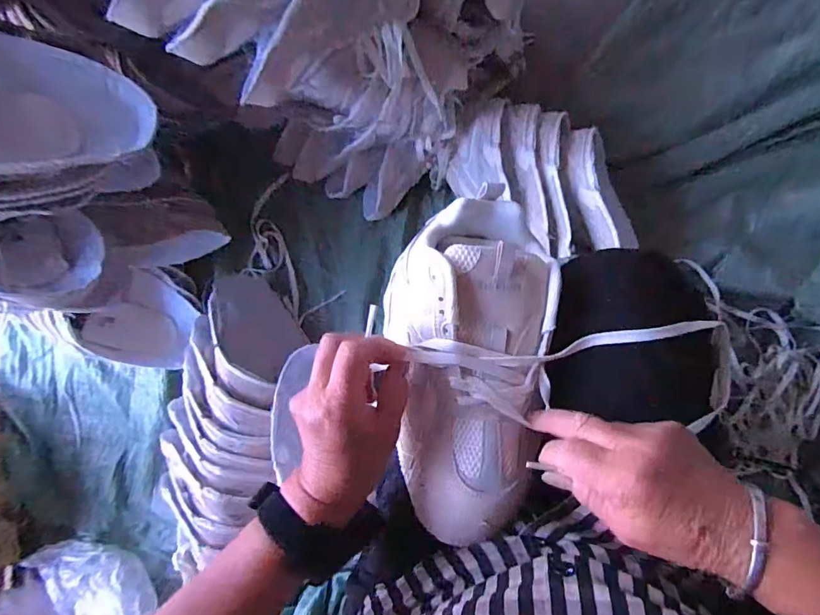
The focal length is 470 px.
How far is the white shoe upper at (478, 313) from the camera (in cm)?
35.4
